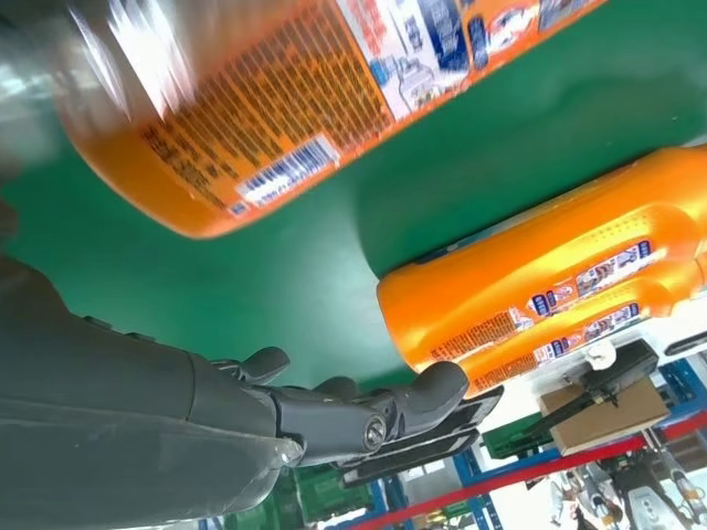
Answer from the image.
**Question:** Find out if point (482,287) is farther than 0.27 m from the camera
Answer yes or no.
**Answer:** yes

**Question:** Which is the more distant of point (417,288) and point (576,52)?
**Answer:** point (417,288)

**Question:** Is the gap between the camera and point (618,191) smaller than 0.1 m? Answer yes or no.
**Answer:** no

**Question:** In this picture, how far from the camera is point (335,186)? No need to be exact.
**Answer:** 0.28 m

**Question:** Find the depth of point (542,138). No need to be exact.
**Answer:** 0.29 m

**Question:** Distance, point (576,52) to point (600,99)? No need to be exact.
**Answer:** 0.05 m

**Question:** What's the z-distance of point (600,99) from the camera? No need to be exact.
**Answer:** 0.27 m

